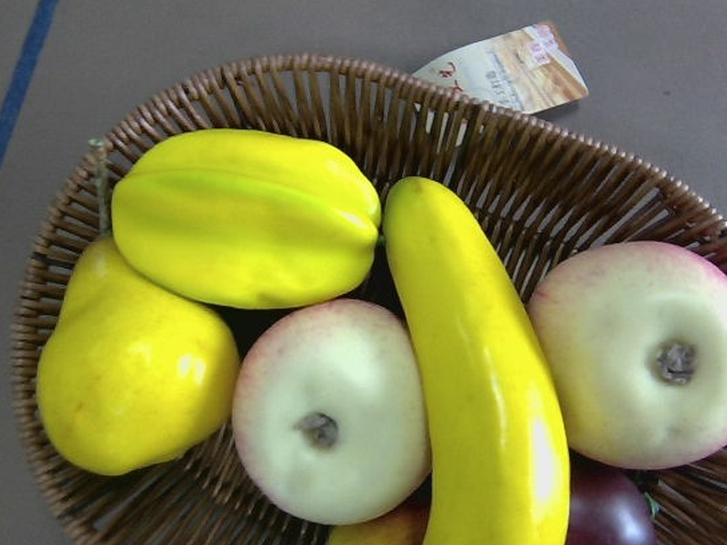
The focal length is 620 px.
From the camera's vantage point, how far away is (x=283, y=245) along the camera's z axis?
0.222 metres

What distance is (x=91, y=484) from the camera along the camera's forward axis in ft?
0.832

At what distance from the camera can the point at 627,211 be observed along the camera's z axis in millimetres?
246

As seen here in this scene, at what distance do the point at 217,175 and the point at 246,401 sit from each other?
7.9 cm

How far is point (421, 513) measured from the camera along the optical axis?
0.707 ft

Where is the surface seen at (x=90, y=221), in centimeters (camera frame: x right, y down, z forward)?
(-11.4, -2.1, 26.1)

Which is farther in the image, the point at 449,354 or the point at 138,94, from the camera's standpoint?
the point at 138,94

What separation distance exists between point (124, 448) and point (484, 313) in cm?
12.9

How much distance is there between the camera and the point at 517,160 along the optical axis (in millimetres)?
249

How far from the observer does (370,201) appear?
0.773 feet

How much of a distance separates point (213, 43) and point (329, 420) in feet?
0.636

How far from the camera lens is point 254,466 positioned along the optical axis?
8.20 inches

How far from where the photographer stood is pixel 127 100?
0.301 m

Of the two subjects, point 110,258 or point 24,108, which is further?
point 24,108

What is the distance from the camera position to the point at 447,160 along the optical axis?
260mm

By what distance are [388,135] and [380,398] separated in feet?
0.377

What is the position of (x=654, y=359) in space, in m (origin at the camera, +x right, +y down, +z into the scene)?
(0.091, 0.028, 0.192)

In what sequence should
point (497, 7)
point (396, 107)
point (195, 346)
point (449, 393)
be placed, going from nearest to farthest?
1. point (449, 393)
2. point (195, 346)
3. point (396, 107)
4. point (497, 7)

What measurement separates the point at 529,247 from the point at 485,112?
65 millimetres

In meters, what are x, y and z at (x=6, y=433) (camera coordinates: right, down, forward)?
(-0.170, 0.077, 0.296)

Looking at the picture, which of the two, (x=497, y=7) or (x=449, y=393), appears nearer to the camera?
(x=449, y=393)

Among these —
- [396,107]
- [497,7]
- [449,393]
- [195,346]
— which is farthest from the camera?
[497,7]

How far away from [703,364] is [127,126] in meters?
0.228
